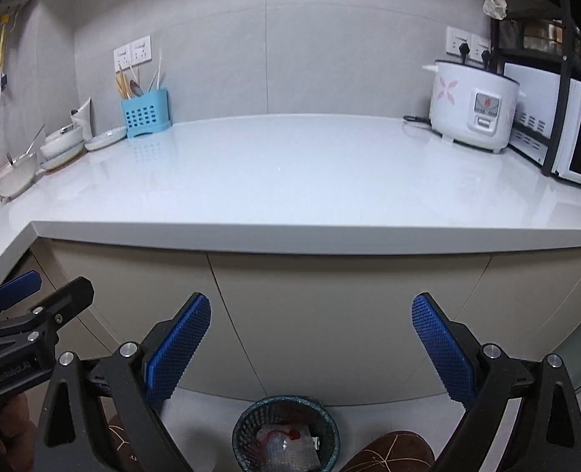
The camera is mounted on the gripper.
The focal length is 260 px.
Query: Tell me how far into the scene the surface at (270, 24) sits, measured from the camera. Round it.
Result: 52 cm
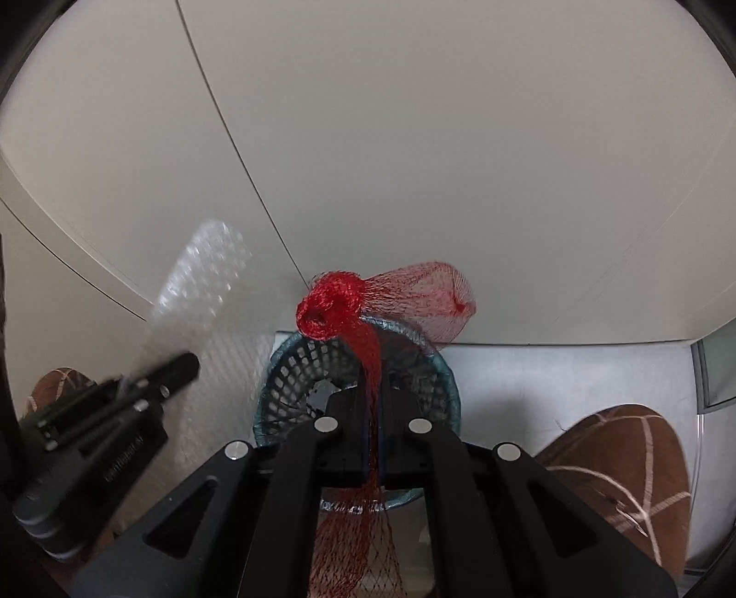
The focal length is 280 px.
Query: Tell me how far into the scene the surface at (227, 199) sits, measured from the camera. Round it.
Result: 22 cm
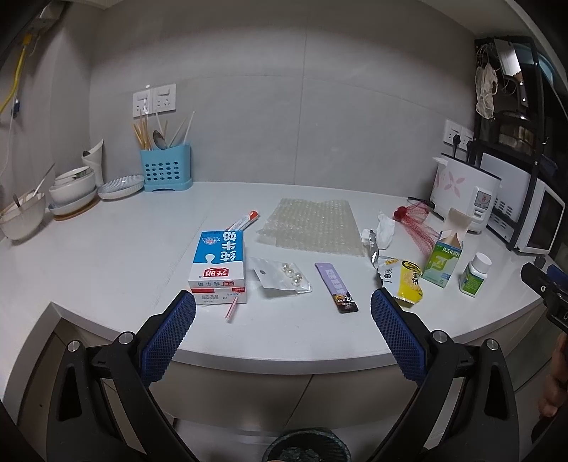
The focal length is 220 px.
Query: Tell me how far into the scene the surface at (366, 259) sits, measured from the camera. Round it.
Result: 35 cm
